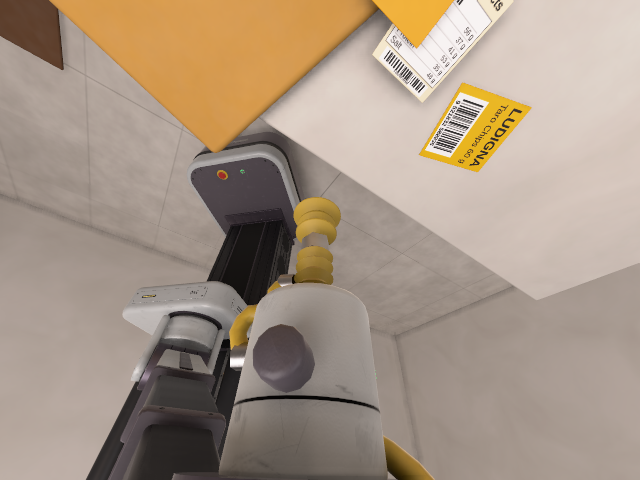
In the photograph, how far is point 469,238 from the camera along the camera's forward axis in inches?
25.20

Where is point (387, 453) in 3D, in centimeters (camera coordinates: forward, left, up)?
(5.8, -1.6, -5.2)

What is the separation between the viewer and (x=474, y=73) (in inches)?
14.86

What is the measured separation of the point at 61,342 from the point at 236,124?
5.635 feet

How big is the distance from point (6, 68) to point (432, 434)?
359.2 cm

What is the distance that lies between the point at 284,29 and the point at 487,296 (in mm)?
2598

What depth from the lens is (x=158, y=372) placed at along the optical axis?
1.193ft

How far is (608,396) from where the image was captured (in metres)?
1.408

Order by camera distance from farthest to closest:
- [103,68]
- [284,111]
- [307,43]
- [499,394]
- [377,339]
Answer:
1. [377,339]
2. [499,394]
3. [103,68]
4. [284,111]
5. [307,43]

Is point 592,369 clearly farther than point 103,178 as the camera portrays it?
Yes

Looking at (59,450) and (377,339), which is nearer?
(59,450)

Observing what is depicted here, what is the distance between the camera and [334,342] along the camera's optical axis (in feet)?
0.199

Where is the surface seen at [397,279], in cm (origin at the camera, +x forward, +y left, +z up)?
(204.4, -67.3, -34.3)

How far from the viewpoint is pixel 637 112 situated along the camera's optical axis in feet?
1.346

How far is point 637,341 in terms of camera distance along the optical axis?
1403 mm

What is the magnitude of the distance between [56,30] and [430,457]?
353.5 cm

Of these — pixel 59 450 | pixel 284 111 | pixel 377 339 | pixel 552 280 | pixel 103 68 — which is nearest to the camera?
pixel 284 111

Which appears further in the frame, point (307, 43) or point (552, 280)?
point (552, 280)

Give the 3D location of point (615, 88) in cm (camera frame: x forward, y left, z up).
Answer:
(38.6, -48.5, 24.9)

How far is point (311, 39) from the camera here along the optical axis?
1.095ft

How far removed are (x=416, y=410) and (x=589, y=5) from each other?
2867 millimetres

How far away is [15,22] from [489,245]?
1.863m

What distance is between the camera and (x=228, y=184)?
1112 millimetres
